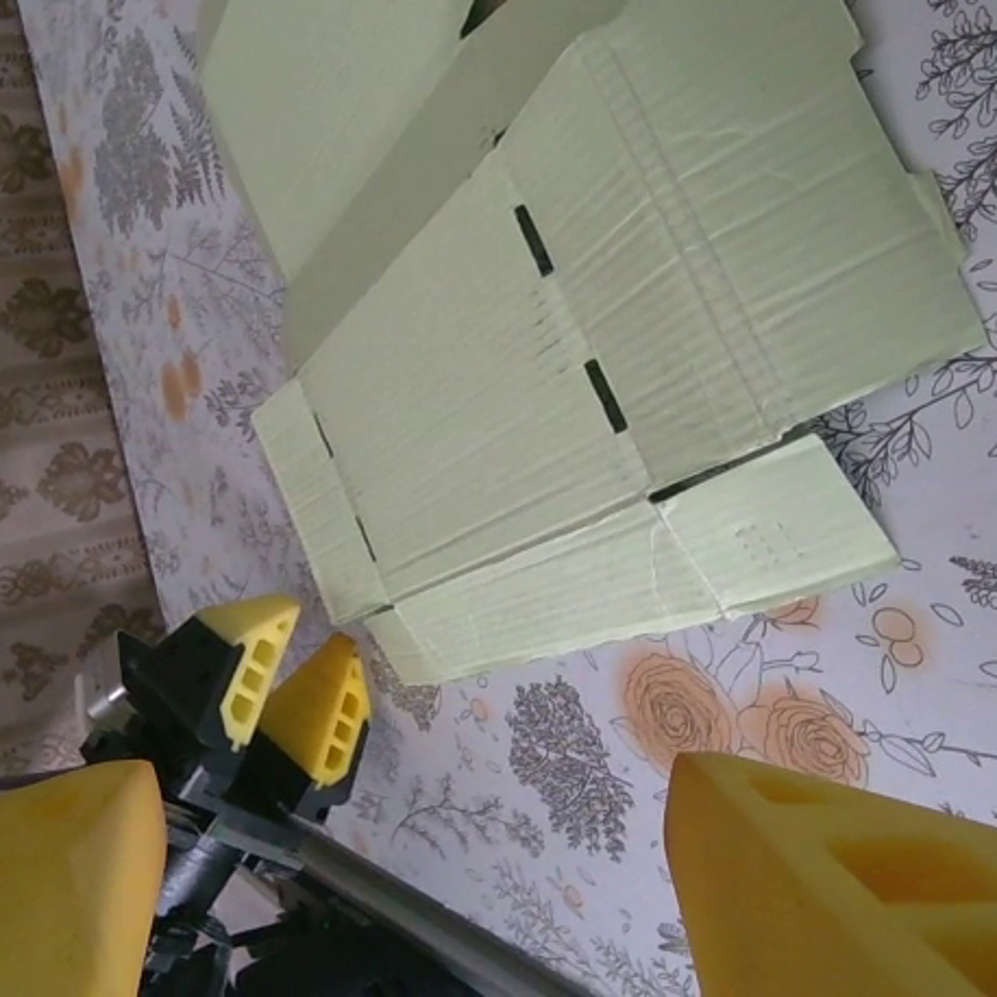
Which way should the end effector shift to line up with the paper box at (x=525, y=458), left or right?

Right.

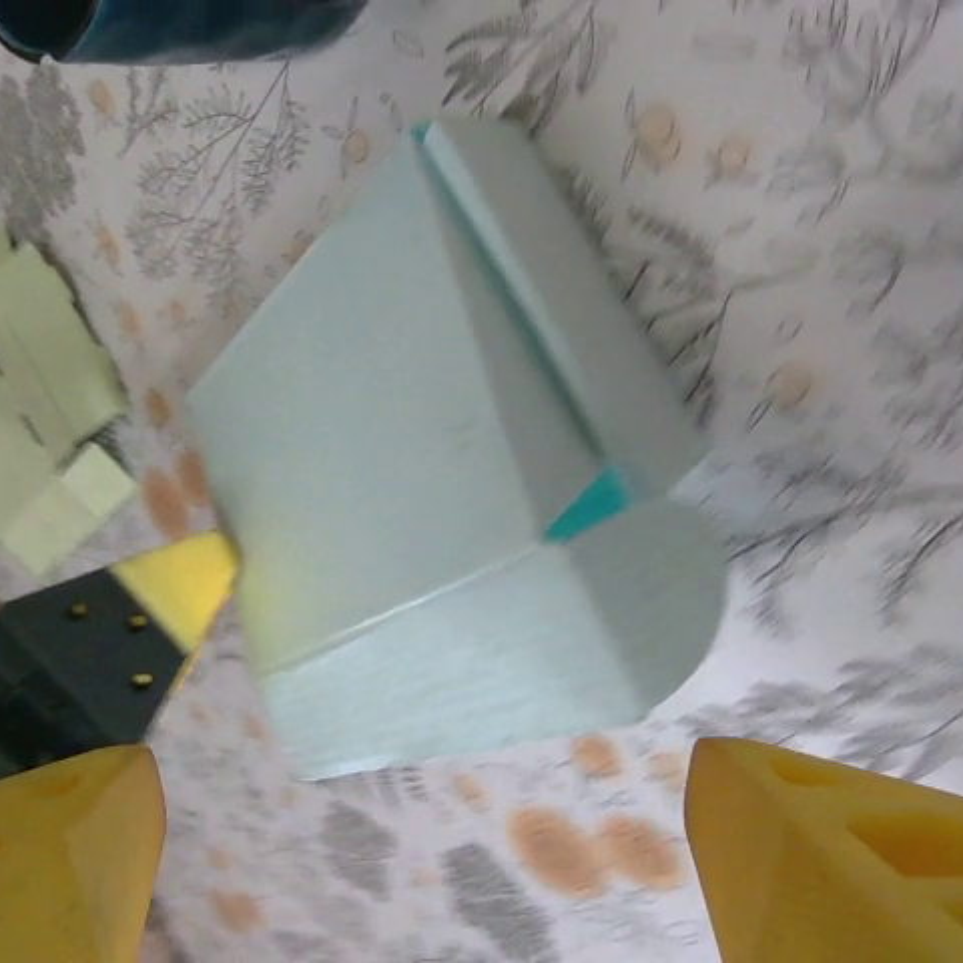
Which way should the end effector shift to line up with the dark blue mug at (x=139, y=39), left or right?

Left.

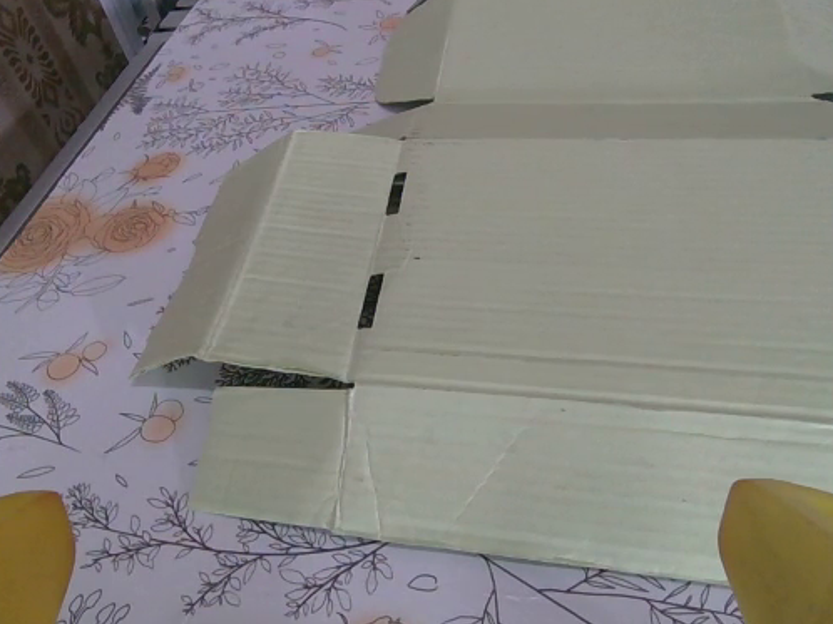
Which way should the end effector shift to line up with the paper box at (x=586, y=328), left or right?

Right.

